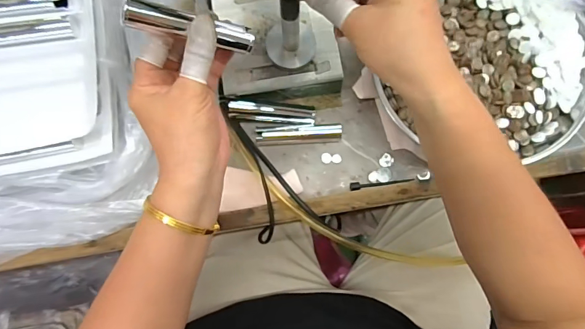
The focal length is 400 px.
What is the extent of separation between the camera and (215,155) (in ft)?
0.969

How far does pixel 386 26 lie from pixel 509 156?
128mm

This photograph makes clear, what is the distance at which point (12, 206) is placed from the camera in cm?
36.2

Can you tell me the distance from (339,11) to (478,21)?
0.772 ft

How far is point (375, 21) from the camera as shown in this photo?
26.2 centimetres

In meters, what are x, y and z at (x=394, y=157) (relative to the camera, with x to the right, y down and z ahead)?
(0.112, -0.008, 0.434)

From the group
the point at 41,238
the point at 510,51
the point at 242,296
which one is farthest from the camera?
the point at 242,296

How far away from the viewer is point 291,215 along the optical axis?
404 millimetres

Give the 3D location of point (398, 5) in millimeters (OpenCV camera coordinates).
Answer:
(68, -102, 255)

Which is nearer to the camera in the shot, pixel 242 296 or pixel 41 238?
pixel 41 238

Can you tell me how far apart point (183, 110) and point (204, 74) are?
31 mm

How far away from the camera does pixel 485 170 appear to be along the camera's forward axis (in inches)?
10.90

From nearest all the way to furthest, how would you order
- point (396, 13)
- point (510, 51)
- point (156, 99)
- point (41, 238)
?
point (396, 13) → point (156, 99) → point (41, 238) → point (510, 51)

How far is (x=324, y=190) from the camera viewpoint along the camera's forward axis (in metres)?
0.433

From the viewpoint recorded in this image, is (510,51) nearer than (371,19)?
No

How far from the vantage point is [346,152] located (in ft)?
1.434

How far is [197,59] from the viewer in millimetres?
275

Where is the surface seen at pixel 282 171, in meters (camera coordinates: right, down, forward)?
(-0.010, 0.007, 0.432)

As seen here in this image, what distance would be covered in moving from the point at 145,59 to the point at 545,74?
1.271ft

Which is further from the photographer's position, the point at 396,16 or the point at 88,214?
the point at 88,214

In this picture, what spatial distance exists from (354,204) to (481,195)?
0.144 metres

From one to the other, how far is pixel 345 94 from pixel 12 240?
1.167 ft

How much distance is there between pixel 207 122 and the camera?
0.929 ft
